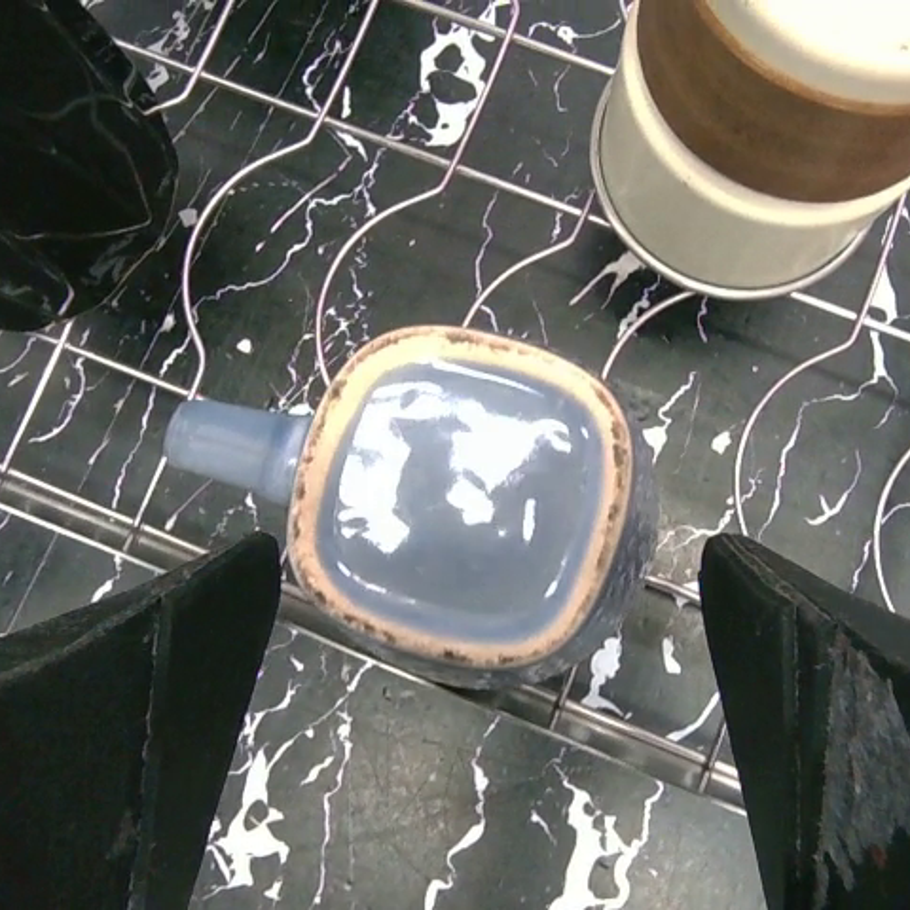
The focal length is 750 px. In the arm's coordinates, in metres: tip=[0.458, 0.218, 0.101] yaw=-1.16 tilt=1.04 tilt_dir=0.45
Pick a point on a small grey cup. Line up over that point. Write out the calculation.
Small grey cup: at (463, 503)
Going straight down, the gripper lands at: (489, 545)
Error right in the image ≈ 0.001 m
Error up in the image ≈ 0.003 m
Image right, in the arm's axes = (cos(yaw), sin(yaw)) = (cos(-1.16), sin(-1.16)) = (0.399, -0.917)
Image up, in the arm's axes = (-sin(yaw), cos(yaw)) = (0.917, 0.399)
Move = error right · image right + error up · image up = 0.001 · (0.399, -0.917) + 0.003 · (0.917, 0.399) = (0.003, 0.000) m
Goal = tip + move = (0.458, 0.218) + (0.003, 0.000) = (0.461, 0.218) m
Distance to move = √(0.003² + 0.000²) = 0.003 m
Lined up before the move (within 0.02 m)? 0.003 < 0.02, so yes
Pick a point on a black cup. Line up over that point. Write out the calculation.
Black cup: at (27, 152)
Going straight down, the gripper lands at: (489, 545)
Error right in the image ≈ -0.095 m
Error up in the image ≈ 0.080 m
Image right, in the arm's axes = (cos(yaw), sin(yaw)) = (cos(-1.16), sin(-1.16)) = (0.399, -0.917)
Image up, in the arm's axes = (-sin(yaw), cos(yaw)) = (0.917, 0.399)
Move = error right · image right + error up · image up = -0.095 · (0.399, -0.917) + 0.080 · (0.917, 0.399) = (0.035, 0.119) m
Goal = tip + move = (0.458, 0.218) + (0.035, 0.119) = (0.493, 0.337) m
Distance to move = √(0.035² + 0.119²) = 0.124 m
Lined up before the move (within 0.02 m)? 0.124 ≥ 0.02, so no
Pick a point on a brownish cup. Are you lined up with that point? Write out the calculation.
Brownish cup: at (814, 114)
Going straight down, the gripper lands at: (489, 545)
Error right in the image ≈ 0.056 m
Error up in the image ≈ 0.067 m
Image right, in the arm's axes = (cos(yaw), sin(yaw)) = (cos(-1.16), sin(-1.16)) = (0.399, -0.917)
Image up, in the arm's axes = (-sin(yaw), cos(yaw)) = (0.917, 0.399)
Move = error right · image right + error up · image up = 0.056 · (0.399, -0.917) + 0.067 · (0.917, 0.399) = (0.084, -0.025) m
Goal = tip + move = (0.458, 0.218) + (0.084, -0.025) = (0.542, 0.193) m
Distance to move = √(0.084² + (-0.025)²) = 0.088 m
Lined up (within 0.02 m)? 0.088 ≥ 0.02, so no
